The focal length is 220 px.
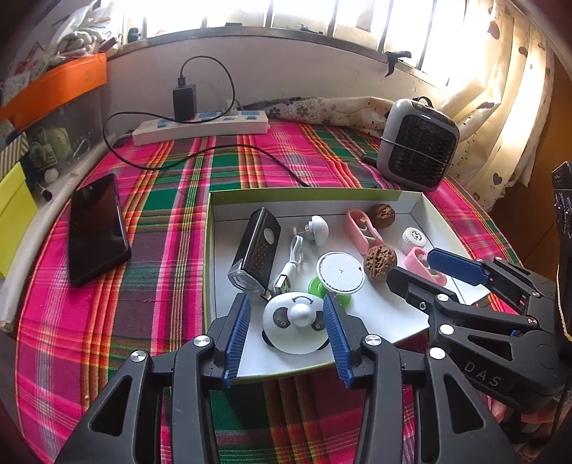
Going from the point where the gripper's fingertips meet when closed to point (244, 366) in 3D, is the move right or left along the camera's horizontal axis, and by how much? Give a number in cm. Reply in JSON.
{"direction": "left", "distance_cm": 2.6}

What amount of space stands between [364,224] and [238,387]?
0.174m

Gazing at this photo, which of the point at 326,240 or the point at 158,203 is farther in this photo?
the point at 158,203

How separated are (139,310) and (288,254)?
13.0cm

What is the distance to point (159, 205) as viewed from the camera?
8.18 inches

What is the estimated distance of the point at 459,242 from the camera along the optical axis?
0.587 ft

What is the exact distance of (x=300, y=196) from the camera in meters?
0.199

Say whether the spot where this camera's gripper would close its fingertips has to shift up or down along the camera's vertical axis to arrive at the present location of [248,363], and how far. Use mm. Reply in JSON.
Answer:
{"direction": "down", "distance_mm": 42}

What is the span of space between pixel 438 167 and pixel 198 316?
0.352 meters

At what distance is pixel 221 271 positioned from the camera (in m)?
0.165

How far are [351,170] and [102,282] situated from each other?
33.6 cm

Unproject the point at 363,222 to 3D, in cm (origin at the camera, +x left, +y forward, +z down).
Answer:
(-7.4, 20.2, -1.9)

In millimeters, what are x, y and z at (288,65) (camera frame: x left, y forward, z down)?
(-6, 366, -387)

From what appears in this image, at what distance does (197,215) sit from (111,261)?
0.316ft

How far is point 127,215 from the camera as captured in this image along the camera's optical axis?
0.631ft

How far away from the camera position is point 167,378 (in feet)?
0.202

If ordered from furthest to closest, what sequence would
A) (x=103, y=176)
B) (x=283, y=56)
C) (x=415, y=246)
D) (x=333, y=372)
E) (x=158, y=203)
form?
(x=283, y=56) → (x=103, y=176) → (x=158, y=203) → (x=415, y=246) → (x=333, y=372)

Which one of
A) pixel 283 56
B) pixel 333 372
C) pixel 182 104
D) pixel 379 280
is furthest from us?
pixel 283 56

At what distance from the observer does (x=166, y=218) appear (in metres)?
0.197

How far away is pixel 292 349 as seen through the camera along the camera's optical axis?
0.126 meters

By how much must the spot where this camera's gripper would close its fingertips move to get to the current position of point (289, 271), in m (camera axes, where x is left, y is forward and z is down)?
(-0.002, 0.024, -0.015)

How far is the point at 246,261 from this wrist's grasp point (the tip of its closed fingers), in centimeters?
3.5

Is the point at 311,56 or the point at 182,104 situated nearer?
the point at 182,104

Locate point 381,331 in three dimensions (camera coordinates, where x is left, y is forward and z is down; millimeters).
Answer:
(-73, 147, 68)

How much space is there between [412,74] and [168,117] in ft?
2.031

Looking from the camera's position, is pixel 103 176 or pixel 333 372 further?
pixel 103 176

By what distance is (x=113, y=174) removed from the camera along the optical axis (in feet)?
0.718
